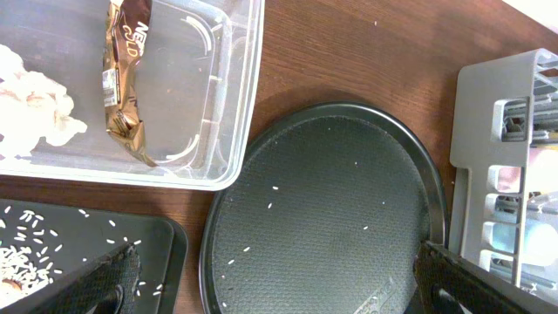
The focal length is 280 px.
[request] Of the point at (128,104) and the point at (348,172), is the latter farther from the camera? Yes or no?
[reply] yes
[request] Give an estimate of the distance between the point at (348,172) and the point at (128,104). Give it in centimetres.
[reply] 26.3 cm
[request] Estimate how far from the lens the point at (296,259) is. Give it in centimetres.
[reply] 34.1 cm
